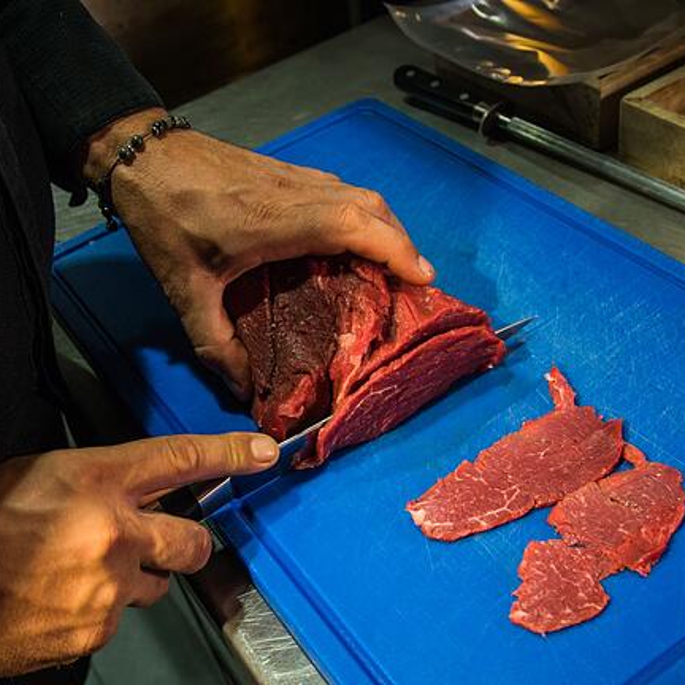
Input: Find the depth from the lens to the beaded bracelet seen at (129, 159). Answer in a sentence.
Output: From the look of it, the beaded bracelet seen at (129, 159) is 737 mm from the camera.
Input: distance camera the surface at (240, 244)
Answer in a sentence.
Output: The distance between the camera and the surface at (240, 244) comes out to 717 mm.
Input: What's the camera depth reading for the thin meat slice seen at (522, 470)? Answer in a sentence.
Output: From where the picture was taken, the thin meat slice seen at (522, 470) is about 687 mm away.
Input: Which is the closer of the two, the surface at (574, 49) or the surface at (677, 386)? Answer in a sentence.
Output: Out of the surface at (574, 49) and the surface at (677, 386), closest to the camera is the surface at (677, 386).
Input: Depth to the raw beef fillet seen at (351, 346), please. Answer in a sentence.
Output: Looking through the camera, the raw beef fillet seen at (351, 346) is about 716 mm away.
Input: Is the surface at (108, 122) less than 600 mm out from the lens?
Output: No.
